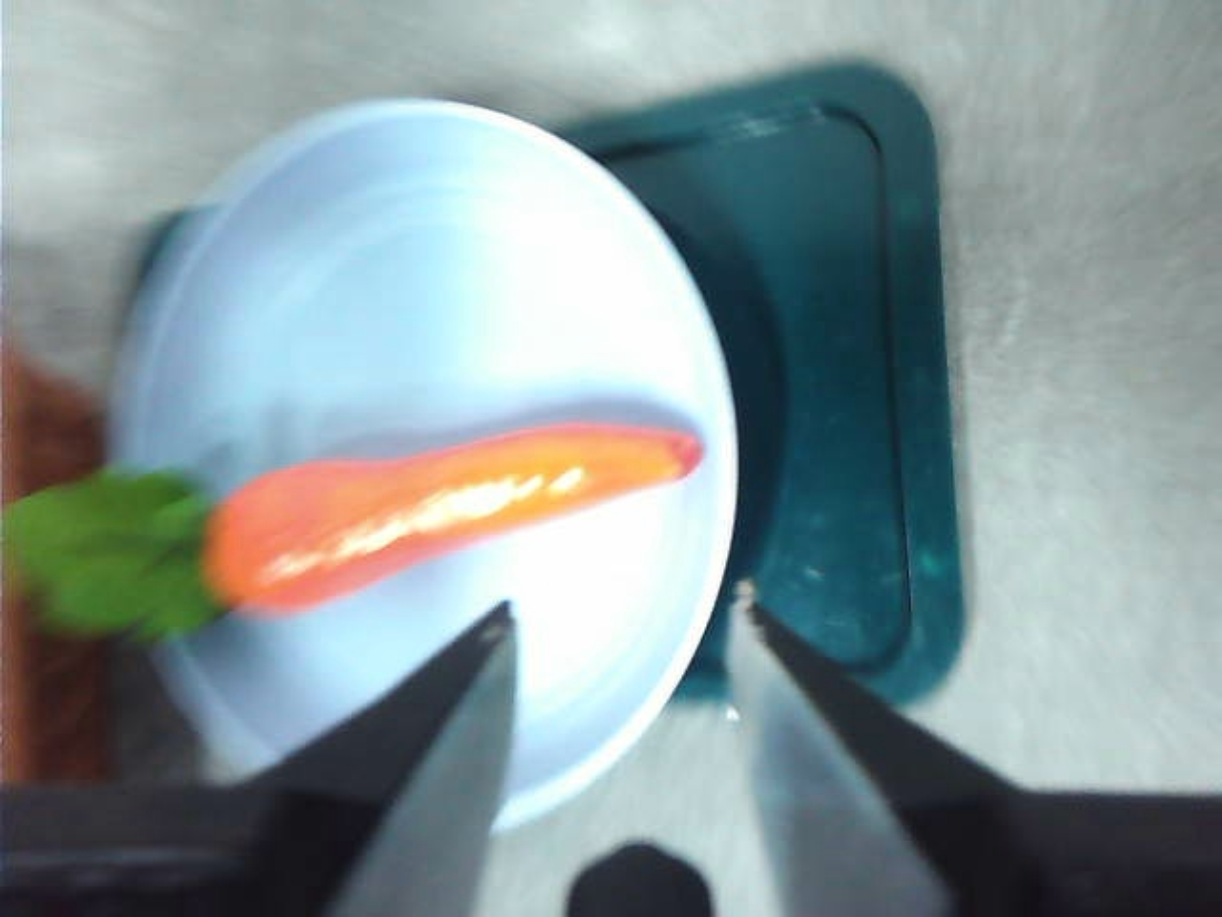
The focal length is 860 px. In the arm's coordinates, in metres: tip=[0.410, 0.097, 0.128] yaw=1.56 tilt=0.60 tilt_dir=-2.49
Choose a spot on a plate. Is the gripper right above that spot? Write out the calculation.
Plate: pixel (382, 249)
Going straight down, the gripper lands at: (786, 606)
Gap right in the image ~ -0.115 m
Gap up in the image ~ 0.101 m
Image right, in the arm's axes = (cos(yaw), sin(yaw)) = (cos(1.56), sin(1.56)) = (0.011, 1.000)
Image up, in the arm's axes = (-sin(yaw), cos(yaw)) = (-1.000, 0.011)
Move = gap right * image right + gap up * image up = -0.115 * (0.011, 1.000) + 0.101 * (-1.000, 0.011) = (-0.102, -0.114) m
Goal = tip + move = (0.410, 0.097) + (-0.102, -0.114) = (0.308, -0.017) m
Length of the move = sqrt((-0.102)**2 + (-0.114)**2) = 0.153 m
Lined up (within 0.02 m)? 0.153 >= 0.02, so no
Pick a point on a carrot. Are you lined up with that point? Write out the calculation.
Carrot: pixel (440, 507)
Going straight down, the gripper lands at: (786, 606)
Gap right in the image ~ -0.082 m
Gap up in the image ~ 0.024 m
Image right, in the arm's axes = (cos(yaw), sin(yaw)) = (cos(1.56), sin(1.56)) = (0.011, 1.000)
Image up, in the arm's axes = (-sin(yaw), cos(yaw)) = (-1.000, 0.011)
Move = gap right * image right + gap up * image up = -0.082 * (0.011, 1.000) + 0.024 * (-1.000, 0.011) = (-0.025, -0.082) m
Goal = tip + move = (0.410, 0.097) + (-0.025, -0.082) = (0.385, 0.015) m
Length of the move = sqrt((-0.025)**2 + (-0.082)**2) = 0.086 m
Lined up (within 0.02 m)? 0.086 >= 0.02, so no
